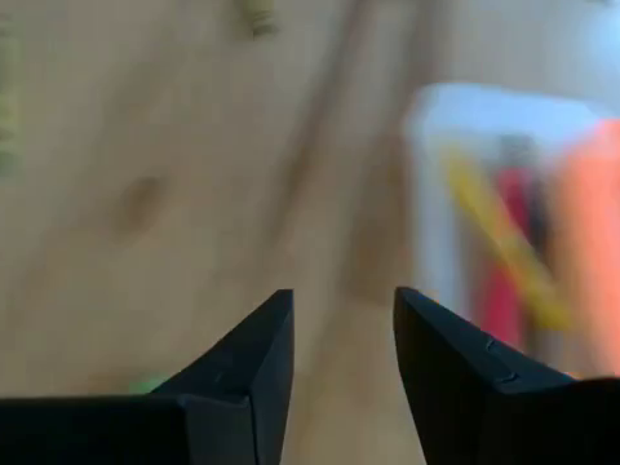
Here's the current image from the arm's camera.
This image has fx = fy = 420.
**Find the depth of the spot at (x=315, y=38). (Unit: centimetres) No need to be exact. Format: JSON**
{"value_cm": 28}

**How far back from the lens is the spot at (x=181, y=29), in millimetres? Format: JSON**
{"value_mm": 253}

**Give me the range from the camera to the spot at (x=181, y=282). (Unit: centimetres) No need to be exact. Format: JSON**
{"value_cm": 21}

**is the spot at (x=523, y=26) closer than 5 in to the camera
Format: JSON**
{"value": false}

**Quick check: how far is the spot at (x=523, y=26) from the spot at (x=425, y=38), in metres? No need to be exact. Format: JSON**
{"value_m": 0.10}

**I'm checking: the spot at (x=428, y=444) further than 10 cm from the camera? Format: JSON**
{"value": false}

